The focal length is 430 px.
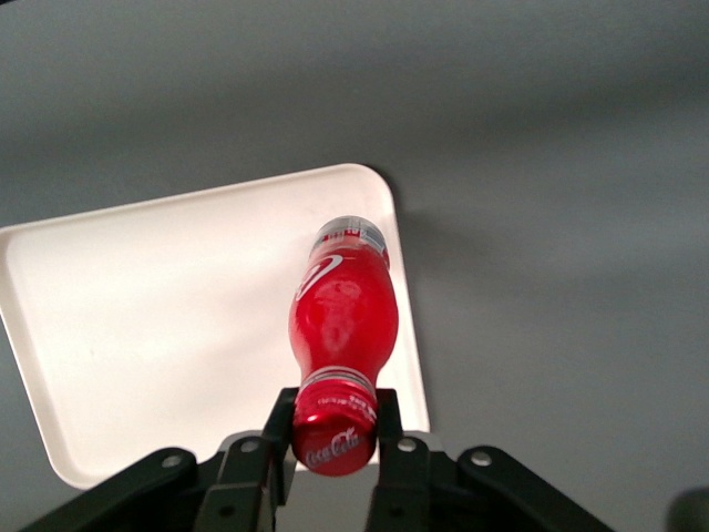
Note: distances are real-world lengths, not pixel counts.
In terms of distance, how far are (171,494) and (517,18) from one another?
35.9cm

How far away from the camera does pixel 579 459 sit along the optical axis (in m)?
0.380

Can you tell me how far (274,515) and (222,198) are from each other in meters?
0.287

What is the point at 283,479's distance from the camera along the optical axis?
12.4cm

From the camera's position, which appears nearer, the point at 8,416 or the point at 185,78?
the point at 185,78

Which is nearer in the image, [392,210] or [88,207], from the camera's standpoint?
[392,210]

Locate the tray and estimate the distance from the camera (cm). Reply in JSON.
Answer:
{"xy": [144, 321], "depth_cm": 38.6}

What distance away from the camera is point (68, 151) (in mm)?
361

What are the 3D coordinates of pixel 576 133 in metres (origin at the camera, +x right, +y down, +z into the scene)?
(0.167, -0.102, 0.326)

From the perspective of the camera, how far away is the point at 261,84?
1.108 feet

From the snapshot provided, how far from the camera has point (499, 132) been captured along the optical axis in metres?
0.331

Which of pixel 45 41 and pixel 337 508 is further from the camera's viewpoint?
pixel 337 508

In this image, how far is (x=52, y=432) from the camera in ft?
1.359

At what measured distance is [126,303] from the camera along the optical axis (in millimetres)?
384

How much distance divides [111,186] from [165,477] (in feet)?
1.104

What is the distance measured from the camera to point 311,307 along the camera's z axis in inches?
7.12

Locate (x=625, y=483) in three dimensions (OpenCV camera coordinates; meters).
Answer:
(0.239, 0.196, 0.381)

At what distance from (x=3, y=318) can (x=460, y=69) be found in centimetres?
45.7
